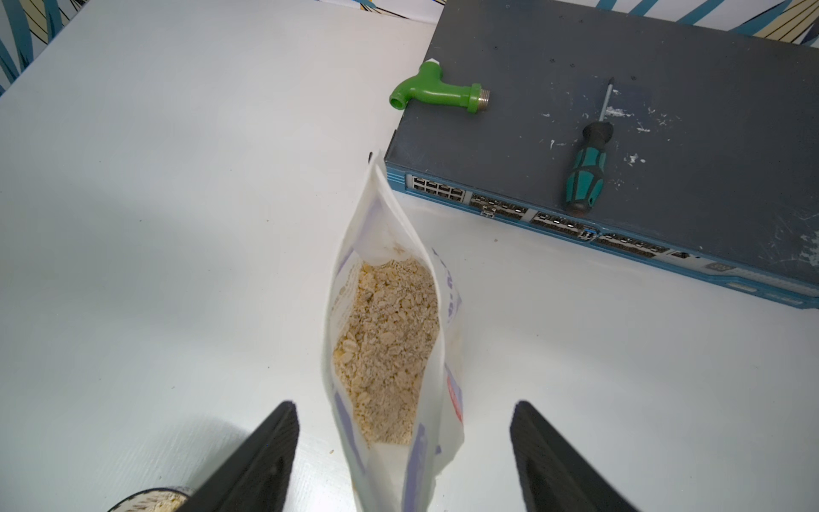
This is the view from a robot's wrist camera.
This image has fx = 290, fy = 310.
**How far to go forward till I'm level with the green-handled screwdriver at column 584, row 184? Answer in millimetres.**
About 196 millimetres

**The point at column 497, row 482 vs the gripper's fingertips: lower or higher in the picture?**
Lower

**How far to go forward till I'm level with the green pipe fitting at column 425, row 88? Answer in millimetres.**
About 290 millimetres

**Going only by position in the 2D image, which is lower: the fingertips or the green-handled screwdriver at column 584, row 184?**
The fingertips

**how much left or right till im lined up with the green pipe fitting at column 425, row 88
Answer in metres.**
0.021 metres to the right

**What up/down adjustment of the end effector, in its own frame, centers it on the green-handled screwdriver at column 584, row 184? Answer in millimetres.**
23 millimetres up

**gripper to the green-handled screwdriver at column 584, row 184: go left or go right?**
Right

